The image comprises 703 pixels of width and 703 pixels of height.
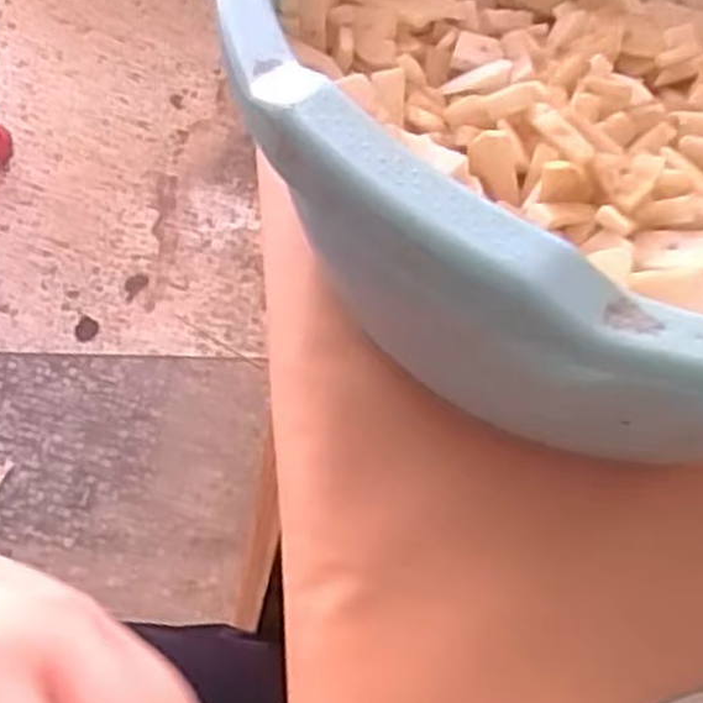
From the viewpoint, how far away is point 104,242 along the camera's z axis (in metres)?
1.30

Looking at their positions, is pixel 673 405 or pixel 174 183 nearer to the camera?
pixel 673 405

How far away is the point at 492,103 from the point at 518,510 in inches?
6.69

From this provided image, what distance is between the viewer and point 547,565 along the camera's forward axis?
39.7 cm

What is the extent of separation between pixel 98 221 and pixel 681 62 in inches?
39.49

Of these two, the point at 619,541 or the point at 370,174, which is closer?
the point at 370,174

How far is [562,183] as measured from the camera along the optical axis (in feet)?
1.23

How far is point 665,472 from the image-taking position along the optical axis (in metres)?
0.42

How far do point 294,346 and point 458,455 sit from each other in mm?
89

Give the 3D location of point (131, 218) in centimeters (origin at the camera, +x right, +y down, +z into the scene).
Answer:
(-32.1, -19.5, 133.8)

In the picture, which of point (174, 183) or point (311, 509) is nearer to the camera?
point (311, 509)

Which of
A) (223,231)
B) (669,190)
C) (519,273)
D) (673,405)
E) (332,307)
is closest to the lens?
(519,273)

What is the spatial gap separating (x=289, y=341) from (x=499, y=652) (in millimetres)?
162

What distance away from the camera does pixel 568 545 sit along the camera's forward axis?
1.316 feet

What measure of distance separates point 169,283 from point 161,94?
1.214 feet

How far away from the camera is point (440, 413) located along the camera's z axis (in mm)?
439

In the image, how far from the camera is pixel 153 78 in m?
1.48

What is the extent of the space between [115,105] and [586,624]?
4.127 feet

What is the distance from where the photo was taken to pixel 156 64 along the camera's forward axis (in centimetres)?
150.6

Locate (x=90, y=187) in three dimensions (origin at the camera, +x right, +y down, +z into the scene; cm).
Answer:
(-38.6, -24.3, 134.7)

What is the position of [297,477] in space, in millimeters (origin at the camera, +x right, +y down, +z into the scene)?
(-25, 54, 417)

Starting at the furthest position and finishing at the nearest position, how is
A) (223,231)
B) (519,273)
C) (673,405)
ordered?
1. (223,231)
2. (673,405)
3. (519,273)

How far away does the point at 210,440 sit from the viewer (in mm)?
1174
